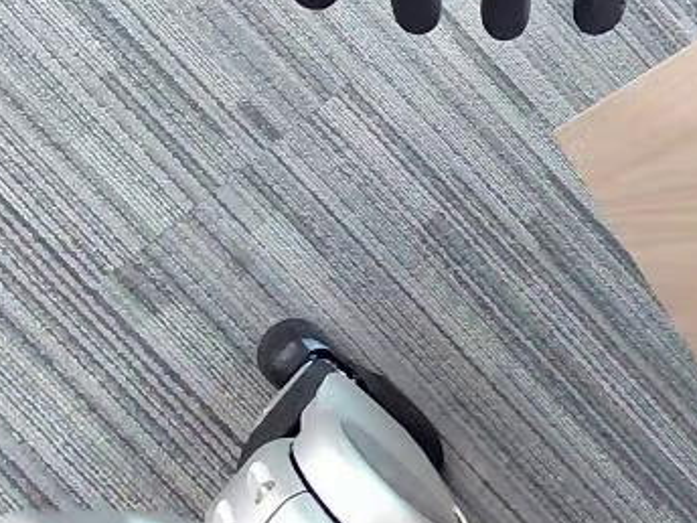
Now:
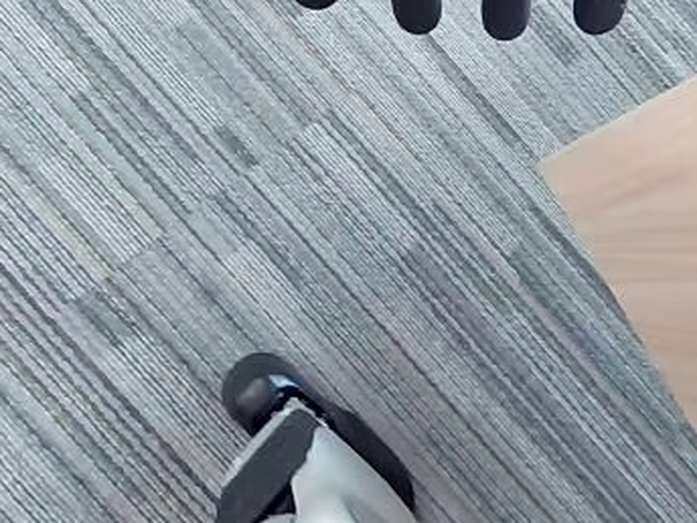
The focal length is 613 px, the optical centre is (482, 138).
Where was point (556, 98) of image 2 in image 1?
[572, 66]
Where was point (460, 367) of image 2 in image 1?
[484, 331]
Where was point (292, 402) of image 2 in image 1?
[321, 360]
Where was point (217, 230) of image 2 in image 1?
[246, 202]
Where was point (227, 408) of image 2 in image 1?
[263, 372]
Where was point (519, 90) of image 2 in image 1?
[533, 60]
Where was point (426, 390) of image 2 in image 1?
[451, 352]
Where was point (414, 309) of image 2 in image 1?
[437, 275]
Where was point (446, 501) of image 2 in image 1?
[474, 458]
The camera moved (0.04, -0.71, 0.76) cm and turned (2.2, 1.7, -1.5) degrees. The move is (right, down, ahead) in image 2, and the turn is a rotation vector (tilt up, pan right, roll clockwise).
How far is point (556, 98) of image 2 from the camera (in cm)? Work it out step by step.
Same point in image 1: (572, 66)
Lens distortion: small
With the camera's turn undone = (572, 66) rotated by (-2.2, -1.7, 1.5) degrees = (555, 92)
Parallax in y = 92 - 98 = -6 px, too small to triangulate
Depth by eye ≈ 68.1 cm
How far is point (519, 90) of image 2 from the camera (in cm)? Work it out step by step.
Same point in image 1: (533, 60)
Lens distortion: small
With the camera's turn undone = (533, 60) rotated by (-2.2, -1.7, 1.5) degrees = (516, 85)
Parallax in y = 85 - 90 = -5 px, too small to triangulate
Depth by eye ≈ 67.1 cm
